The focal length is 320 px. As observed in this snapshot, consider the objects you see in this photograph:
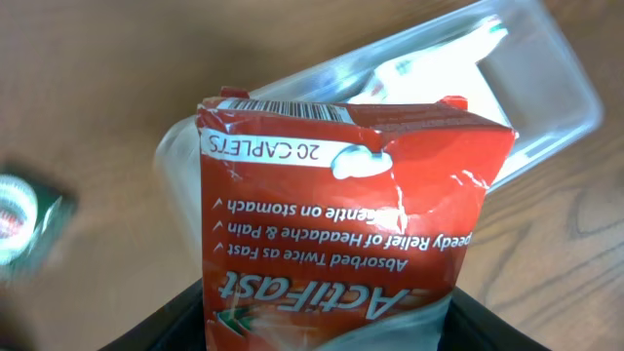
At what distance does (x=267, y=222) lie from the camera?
0.212 feet

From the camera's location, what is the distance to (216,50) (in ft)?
1.045

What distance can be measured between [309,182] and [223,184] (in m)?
0.017

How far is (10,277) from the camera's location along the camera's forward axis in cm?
25.5

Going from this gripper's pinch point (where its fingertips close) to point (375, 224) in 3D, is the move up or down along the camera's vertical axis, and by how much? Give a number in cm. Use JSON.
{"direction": "up", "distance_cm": 2.4}

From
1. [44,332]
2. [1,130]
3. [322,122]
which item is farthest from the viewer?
[1,130]

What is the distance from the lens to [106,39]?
11.99 inches

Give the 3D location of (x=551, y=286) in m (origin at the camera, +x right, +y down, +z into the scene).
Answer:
(0.244, 0.113, 0.323)

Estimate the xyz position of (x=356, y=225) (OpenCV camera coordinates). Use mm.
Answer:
(9, 10, 65)

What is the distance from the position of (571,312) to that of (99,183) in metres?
0.476

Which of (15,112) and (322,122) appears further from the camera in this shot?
(15,112)

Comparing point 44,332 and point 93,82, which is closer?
point 44,332

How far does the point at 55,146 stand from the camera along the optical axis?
0.281 m

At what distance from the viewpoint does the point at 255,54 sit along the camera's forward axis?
1.062 ft

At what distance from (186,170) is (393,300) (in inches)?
10.38

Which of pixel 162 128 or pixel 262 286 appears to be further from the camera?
pixel 162 128

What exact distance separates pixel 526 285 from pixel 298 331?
0.340 m

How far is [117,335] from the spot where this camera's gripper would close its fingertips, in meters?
0.252

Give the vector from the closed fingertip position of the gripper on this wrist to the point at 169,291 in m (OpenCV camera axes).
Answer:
(-0.125, 0.065, 0.177)

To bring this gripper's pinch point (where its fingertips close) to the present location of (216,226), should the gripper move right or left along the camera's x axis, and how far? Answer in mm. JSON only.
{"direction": "left", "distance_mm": 19}

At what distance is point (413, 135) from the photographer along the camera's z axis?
6.3 centimetres

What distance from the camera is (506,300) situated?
12.33 inches

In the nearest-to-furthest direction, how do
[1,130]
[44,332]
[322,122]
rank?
[322,122] → [44,332] → [1,130]

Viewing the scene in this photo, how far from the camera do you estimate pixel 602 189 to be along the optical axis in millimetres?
352

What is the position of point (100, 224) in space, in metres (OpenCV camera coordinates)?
(-0.187, 0.042, 0.274)

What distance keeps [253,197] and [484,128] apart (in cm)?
5.0

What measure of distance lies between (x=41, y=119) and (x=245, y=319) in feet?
1.066
